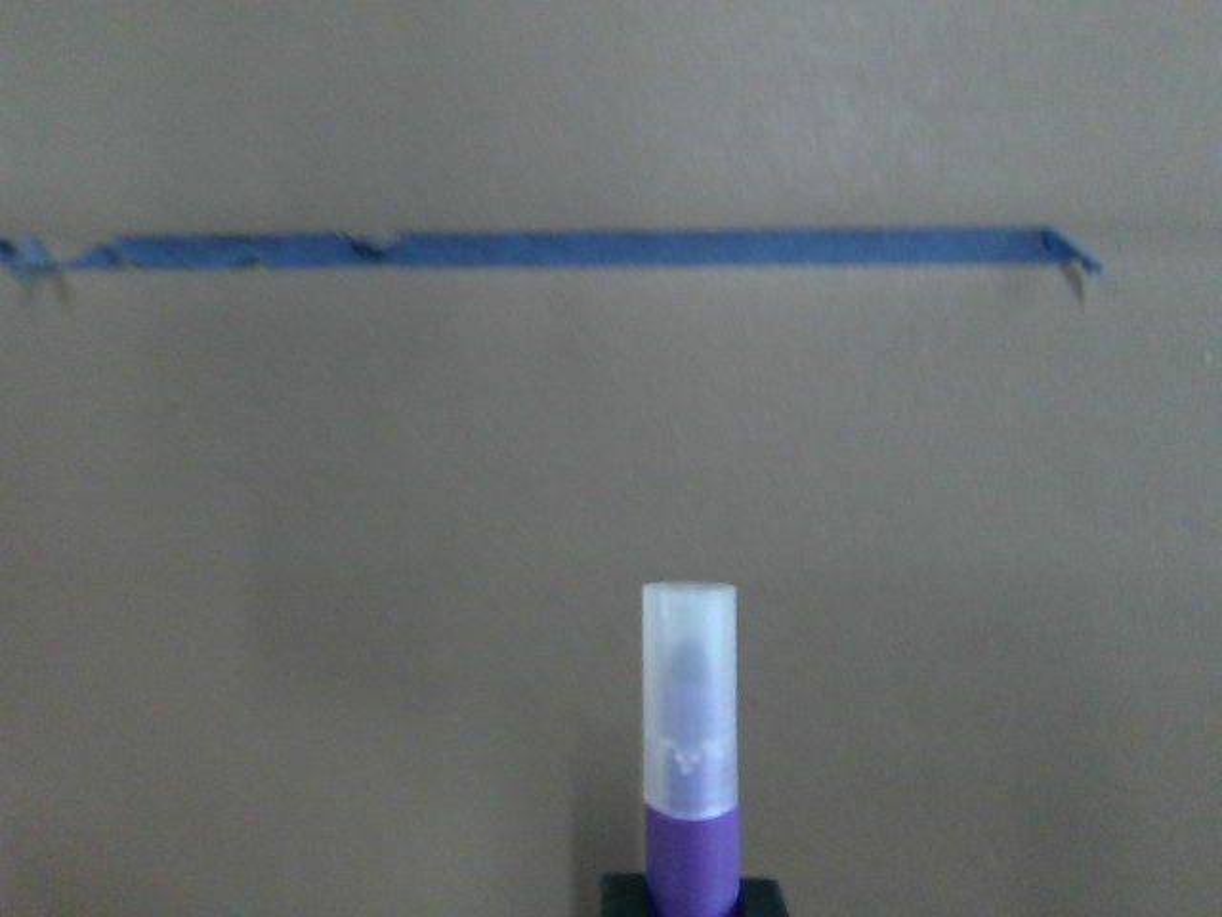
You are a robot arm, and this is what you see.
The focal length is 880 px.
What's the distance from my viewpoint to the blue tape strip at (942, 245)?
9.1 in, roughly.
